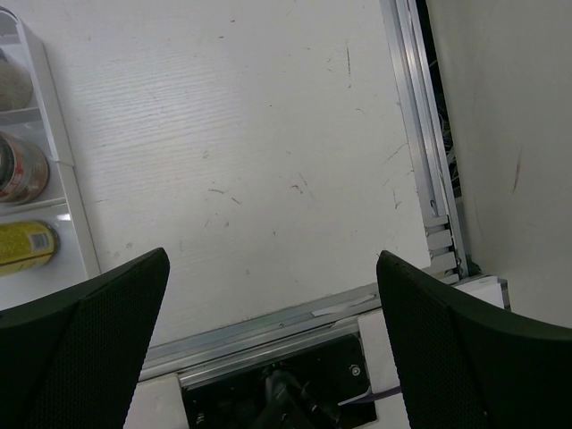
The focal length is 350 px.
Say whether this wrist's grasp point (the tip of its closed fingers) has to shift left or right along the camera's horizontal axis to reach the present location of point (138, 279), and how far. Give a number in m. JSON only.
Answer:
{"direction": "left", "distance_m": 0.045}

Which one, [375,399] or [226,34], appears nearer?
[226,34]

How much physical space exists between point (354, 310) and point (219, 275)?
165 mm

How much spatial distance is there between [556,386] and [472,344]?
1.9cm

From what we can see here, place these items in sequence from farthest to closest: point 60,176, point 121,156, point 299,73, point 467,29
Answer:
1. point 467,29
2. point 299,73
3. point 121,156
4. point 60,176

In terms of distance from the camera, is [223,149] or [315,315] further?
[315,315]

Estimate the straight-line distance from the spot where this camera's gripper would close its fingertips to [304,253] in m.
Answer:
0.242

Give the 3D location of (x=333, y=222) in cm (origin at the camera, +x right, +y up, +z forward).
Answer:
(5.4, -0.3, 39.5)

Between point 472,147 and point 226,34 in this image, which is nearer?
point 226,34

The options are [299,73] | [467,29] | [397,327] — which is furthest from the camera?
[467,29]

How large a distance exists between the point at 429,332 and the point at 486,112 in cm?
40.5

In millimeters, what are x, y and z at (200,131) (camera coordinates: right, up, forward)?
(-89, 91, 362)

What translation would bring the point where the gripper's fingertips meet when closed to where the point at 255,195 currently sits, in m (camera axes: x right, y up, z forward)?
(-0.027, 0.043, 0.226)

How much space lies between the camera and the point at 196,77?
0.359m

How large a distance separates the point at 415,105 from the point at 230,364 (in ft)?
1.223

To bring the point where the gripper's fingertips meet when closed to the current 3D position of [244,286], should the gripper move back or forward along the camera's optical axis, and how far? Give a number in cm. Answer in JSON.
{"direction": "forward", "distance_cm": 22.6}

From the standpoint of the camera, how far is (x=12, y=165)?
0.856 feet

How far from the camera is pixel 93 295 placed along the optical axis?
3.73 inches

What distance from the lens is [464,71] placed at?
1.400 feet

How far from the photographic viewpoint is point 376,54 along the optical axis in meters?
0.402

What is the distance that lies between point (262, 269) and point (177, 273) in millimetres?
88

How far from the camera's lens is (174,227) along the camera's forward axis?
358mm

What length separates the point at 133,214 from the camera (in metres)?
0.349

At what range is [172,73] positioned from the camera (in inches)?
13.95

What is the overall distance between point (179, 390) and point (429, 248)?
1.093ft

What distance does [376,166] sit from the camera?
1.329 ft

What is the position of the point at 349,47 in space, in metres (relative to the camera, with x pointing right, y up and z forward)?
(0.072, 0.195, 0.395)
